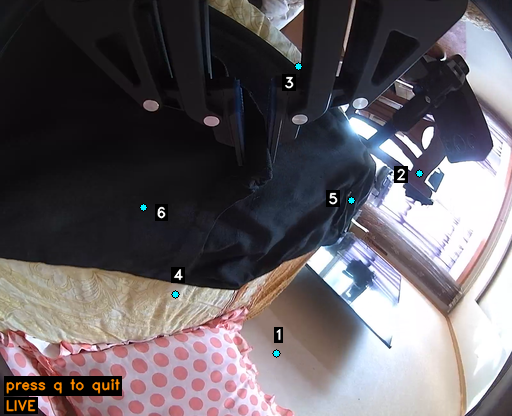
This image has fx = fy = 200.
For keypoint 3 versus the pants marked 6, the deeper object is keypoint 3.
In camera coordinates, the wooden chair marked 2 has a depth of 20.5 in.
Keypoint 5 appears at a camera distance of 14.1 in.
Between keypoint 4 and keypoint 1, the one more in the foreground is keypoint 4.
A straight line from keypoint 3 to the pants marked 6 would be 7.1 in long.
